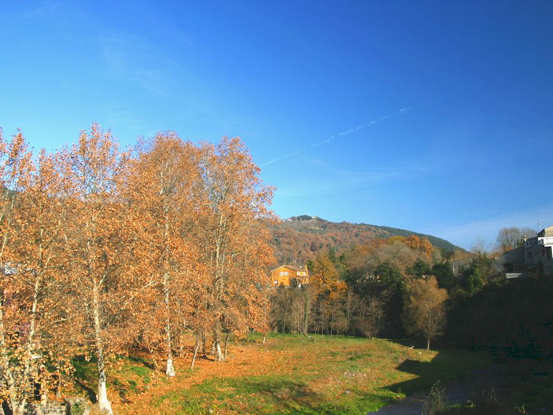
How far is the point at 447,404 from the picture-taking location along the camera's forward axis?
17.6m

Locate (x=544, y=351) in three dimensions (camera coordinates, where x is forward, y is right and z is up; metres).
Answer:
(32.72, 23.11, -12.43)

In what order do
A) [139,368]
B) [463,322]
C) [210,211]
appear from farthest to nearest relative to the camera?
[463,322] → [210,211] → [139,368]

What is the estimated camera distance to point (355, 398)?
19.8 meters

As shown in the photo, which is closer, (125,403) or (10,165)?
(10,165)

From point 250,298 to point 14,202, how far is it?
606 inches

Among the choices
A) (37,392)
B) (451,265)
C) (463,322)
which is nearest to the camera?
(37,392)

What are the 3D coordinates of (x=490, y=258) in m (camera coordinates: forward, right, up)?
(56.30, 31.85, -7.58)

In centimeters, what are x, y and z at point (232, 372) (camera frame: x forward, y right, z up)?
(2248, -267, -990)

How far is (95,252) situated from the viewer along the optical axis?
44.6ft

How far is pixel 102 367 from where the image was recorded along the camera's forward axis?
13929 mm

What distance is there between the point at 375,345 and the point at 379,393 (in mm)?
18443

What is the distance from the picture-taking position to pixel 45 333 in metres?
11.6

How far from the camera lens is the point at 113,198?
14.8m

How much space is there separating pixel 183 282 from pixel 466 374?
72.6 ft

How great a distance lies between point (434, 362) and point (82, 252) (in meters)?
29.5

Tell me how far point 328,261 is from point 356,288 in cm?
805

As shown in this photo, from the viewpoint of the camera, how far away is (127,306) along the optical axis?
1333 cm

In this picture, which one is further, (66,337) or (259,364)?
(259,364)

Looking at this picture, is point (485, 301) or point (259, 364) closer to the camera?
point (259, 364)

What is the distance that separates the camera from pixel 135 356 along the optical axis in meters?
23.5

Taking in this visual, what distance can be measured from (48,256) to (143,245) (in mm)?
3710

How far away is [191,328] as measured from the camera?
2133 cm
